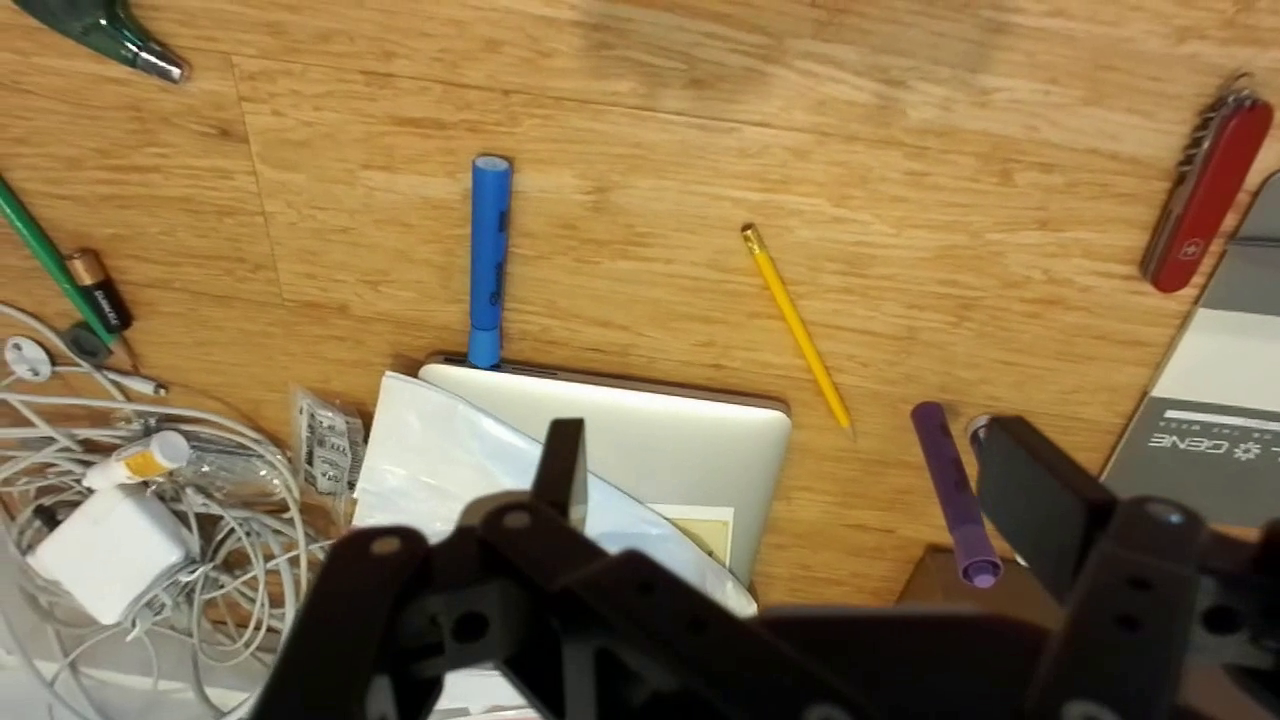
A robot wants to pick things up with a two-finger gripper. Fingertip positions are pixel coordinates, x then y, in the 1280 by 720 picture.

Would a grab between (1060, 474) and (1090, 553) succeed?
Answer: No

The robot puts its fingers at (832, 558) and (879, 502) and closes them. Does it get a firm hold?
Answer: No

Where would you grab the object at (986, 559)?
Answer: [[927, 542], [1005, 512]]

